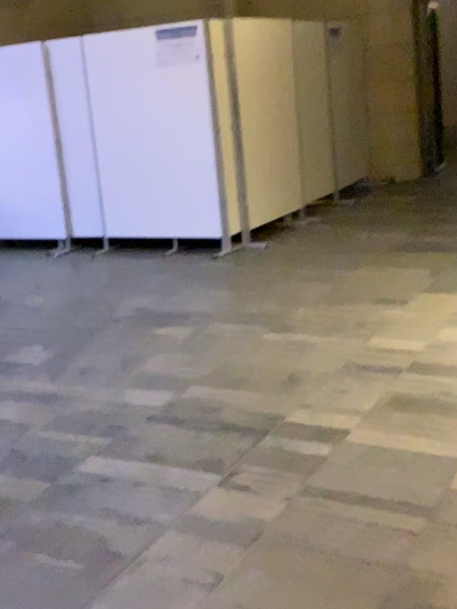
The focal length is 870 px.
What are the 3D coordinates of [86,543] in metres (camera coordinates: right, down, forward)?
(-0.46, 0.77, 2.87)

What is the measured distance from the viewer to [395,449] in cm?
339

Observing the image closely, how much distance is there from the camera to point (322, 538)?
9.19 ft

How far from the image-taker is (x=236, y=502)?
3071 millimetres

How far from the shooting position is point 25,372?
465 centimetres

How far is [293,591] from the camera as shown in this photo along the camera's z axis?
2539 millimetres

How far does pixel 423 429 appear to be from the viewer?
140 inches

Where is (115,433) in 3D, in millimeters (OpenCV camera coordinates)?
(-488, 553, 3756)

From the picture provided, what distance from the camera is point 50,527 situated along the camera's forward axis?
2.99 m

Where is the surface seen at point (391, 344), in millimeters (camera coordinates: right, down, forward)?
(843, 204, 4581)

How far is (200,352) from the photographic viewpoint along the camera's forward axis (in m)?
4.72

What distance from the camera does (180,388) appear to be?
4.23 metres
